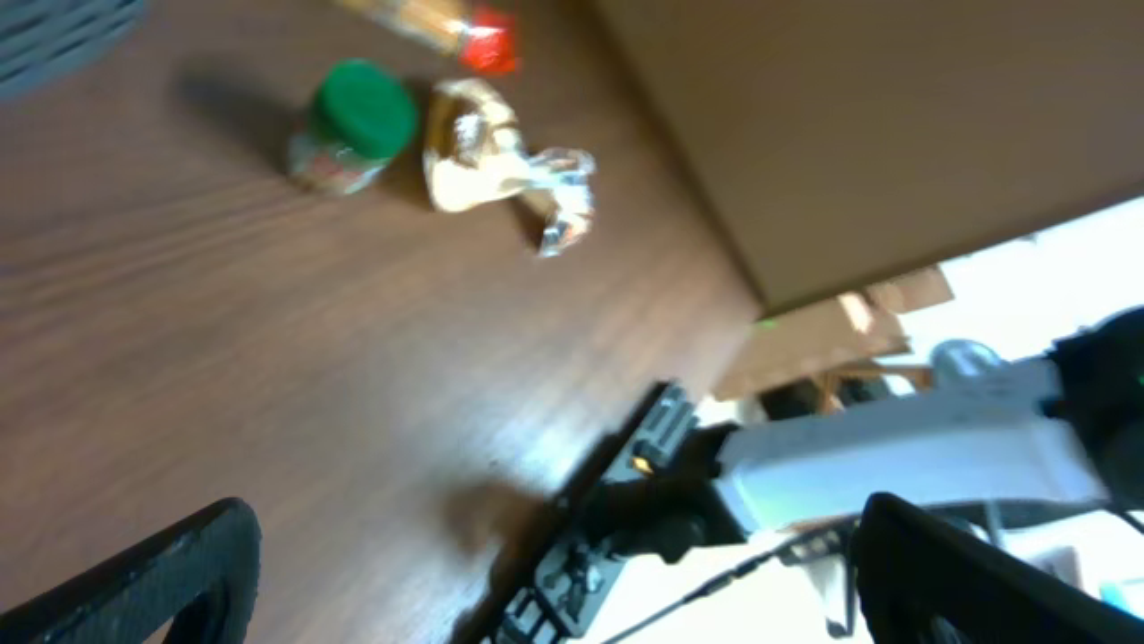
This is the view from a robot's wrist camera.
For a grab at the centre of this view, which way should the robot correct to get the green-lidded jar, left or right?
Answer:
left
If the image were rotated by four quarter turns, would the green-lidded jar sit on the left or right?
Answer:
left
